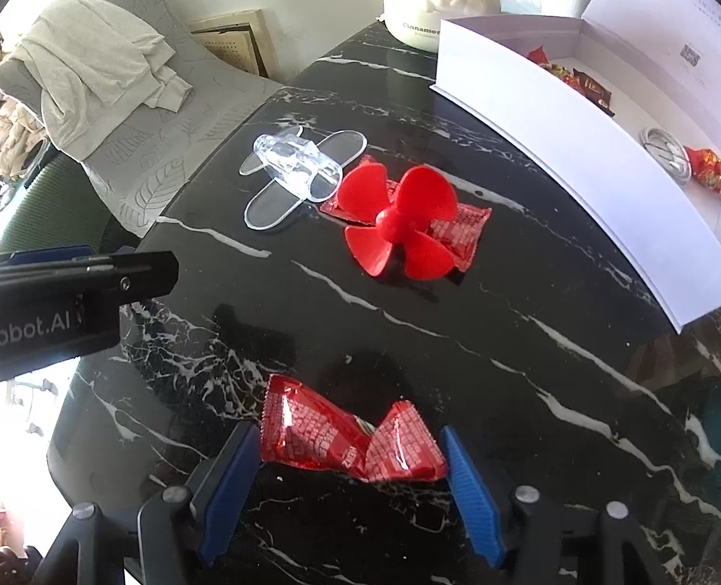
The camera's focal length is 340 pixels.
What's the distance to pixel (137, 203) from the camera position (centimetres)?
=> Roughly 52.8 centimetres
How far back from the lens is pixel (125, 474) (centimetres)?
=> Roughly 11.3 centimetres
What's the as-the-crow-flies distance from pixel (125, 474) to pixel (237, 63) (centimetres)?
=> Roughly 91.9 centimetres
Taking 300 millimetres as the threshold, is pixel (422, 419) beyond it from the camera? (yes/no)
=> No
